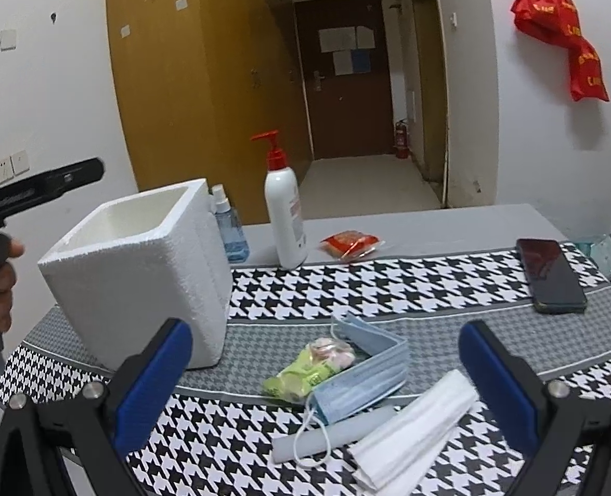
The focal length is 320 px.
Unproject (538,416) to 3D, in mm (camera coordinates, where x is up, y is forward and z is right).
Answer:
(-43, 54, 56)

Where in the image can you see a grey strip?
(340, 434)

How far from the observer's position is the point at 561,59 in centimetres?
85.7

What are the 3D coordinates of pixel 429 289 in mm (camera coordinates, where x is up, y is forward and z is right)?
(-55, 385, 158)

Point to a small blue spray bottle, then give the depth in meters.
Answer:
(228, 224), 0.498 meters

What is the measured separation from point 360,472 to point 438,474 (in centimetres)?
6.3

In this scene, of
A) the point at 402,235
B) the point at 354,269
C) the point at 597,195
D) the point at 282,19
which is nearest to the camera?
the point at 354,269

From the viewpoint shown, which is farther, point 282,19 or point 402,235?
point 282,19

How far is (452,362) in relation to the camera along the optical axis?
0.919 ft

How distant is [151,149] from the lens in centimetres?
151.2

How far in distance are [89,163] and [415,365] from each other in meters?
0.339

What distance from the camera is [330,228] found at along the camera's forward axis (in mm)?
575

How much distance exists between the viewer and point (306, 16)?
3.066 metres

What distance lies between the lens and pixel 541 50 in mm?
868

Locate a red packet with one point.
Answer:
(350, 242)

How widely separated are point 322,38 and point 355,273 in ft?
12.223

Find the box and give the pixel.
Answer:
(142, 271)

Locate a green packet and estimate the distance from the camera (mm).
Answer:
(309, 370), 273 mm

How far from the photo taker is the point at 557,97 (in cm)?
95.3

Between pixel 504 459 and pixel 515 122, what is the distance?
53.10 inches

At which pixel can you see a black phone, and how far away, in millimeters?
(550, 273), 333 millimeters

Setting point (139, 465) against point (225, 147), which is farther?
point (225, 147)

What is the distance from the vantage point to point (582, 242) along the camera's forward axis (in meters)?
1.235
